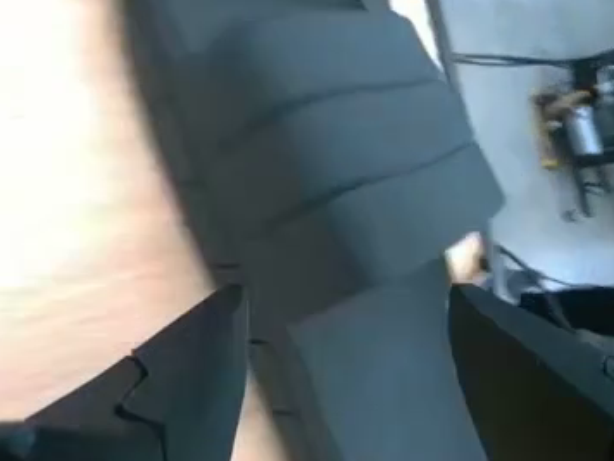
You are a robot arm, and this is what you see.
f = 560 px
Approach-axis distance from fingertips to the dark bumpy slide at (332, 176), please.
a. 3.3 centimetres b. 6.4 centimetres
a
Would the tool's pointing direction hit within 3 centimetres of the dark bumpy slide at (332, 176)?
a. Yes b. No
a
